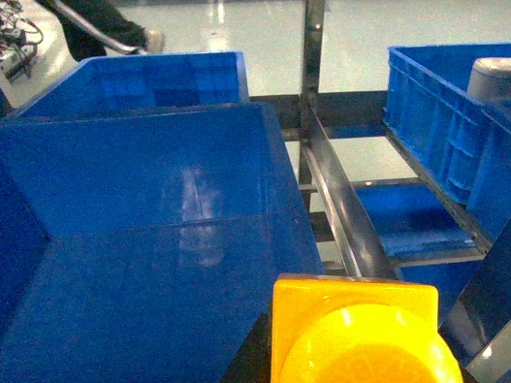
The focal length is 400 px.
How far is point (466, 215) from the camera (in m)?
0.626
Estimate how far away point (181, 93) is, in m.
0.856
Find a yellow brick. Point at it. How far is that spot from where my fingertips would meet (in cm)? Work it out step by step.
Where the fingertips would meet: pixel (332, 328), depth ≈ 10.0 cm
Yellow brick: pixel (362, 373), depth ≈ 6.1 cm
Forward = object depth − fingertip depth = 6.1 − 10.0 = -3.9 cm
Right of the fingertips ≈ 0.1 cm
Down from the fingertips ≈ -0.2 cm
Straight-line distance = √(forward² + right² + down²) = √((-3.9)² + 0.1² + (-0.2)²) = 3.9 cm
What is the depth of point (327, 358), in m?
0.063
